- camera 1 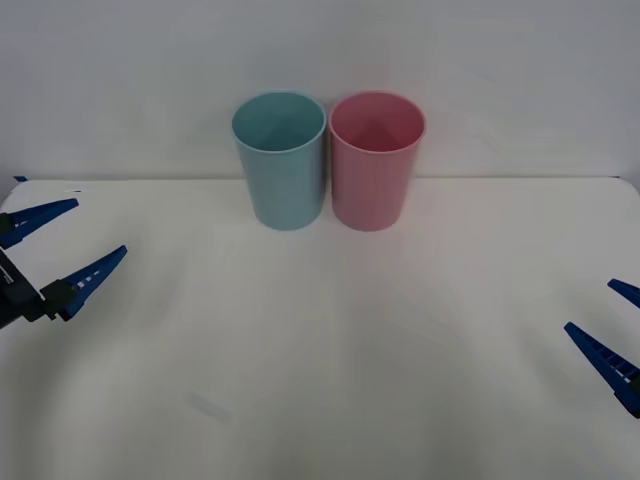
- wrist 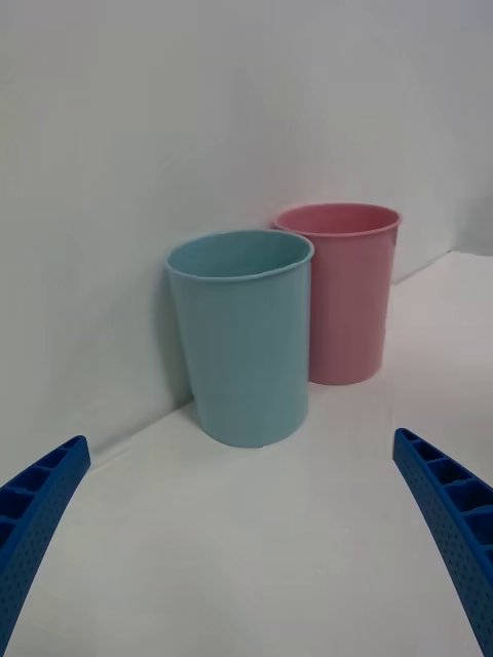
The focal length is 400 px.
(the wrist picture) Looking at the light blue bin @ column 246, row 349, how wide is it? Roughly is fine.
147 millimetres
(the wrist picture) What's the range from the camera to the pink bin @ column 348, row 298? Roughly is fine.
512 millimetres
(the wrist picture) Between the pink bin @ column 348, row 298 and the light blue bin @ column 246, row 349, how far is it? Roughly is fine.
168 millimetres
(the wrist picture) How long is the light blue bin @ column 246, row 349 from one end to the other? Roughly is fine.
269 millimetres
